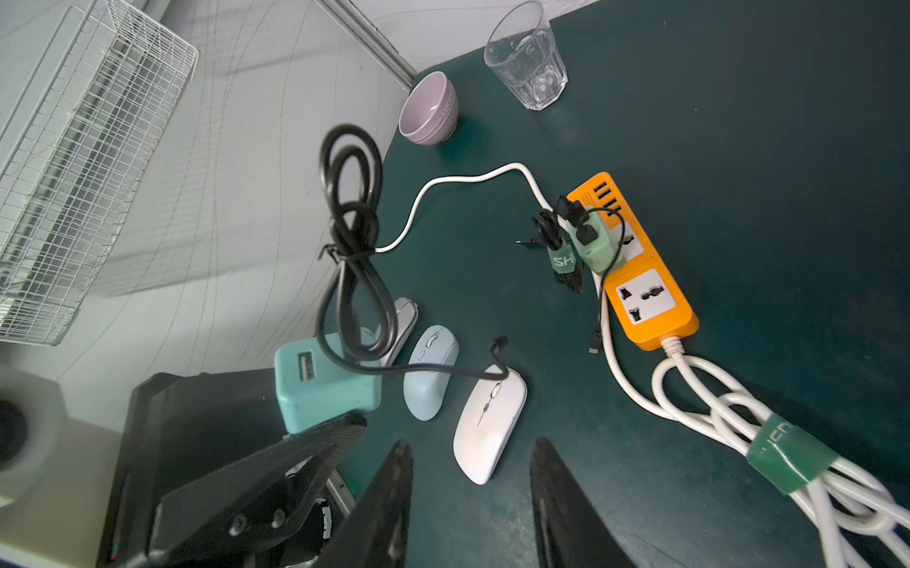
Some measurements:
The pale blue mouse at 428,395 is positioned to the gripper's left.
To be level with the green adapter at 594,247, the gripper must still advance 0.17 m.
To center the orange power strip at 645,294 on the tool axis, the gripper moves 0.15 m right and 0.04 m down.
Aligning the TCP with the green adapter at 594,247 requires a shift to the right.
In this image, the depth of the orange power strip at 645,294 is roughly 0.26 m.
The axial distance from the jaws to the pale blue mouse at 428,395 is 0.22 m.
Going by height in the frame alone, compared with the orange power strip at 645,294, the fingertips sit lower.
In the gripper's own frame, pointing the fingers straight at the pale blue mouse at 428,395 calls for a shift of 0.05 m left and 0.20 m down.
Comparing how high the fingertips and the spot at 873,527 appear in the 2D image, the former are higher.
